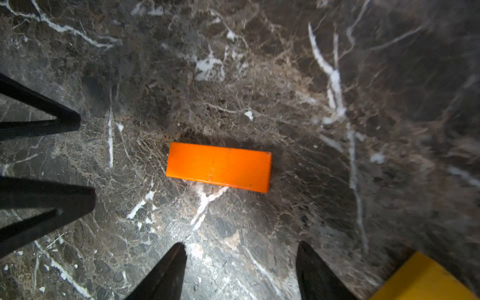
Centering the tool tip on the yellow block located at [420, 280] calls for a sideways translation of 0.11 metres right.
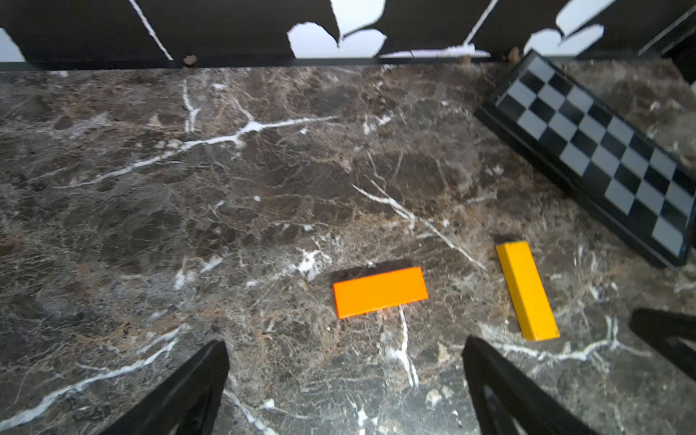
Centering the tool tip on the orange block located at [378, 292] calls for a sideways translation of 0.03 metres right.
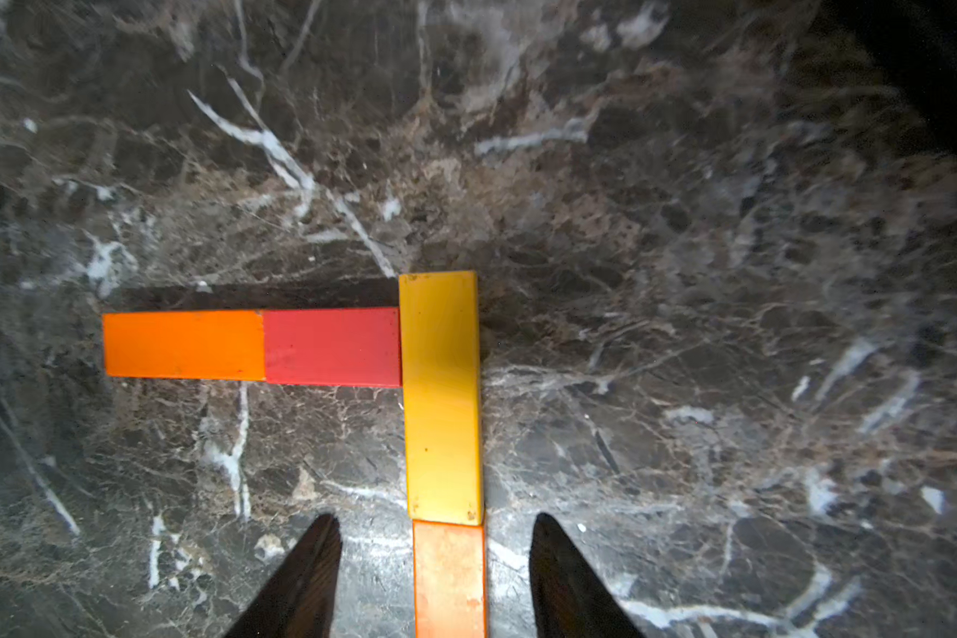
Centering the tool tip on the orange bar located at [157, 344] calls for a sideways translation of 0.13 metres left.
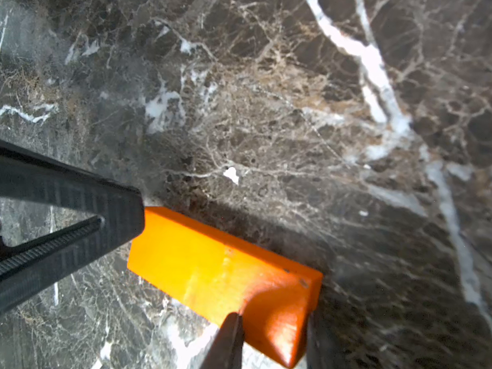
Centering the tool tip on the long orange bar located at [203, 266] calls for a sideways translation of 0.03 metres left.
